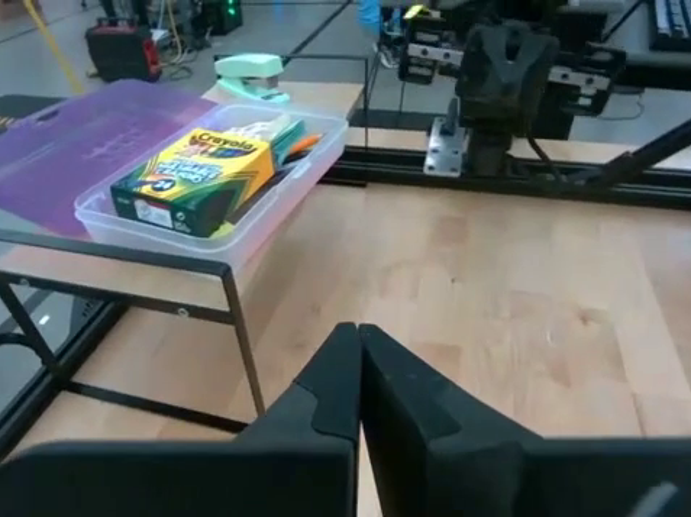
Question: How wide do my fingers need to spread to hold the cardboard Crayola crayon box at (186, 193)?
Answer: Approximately 10.9 cm

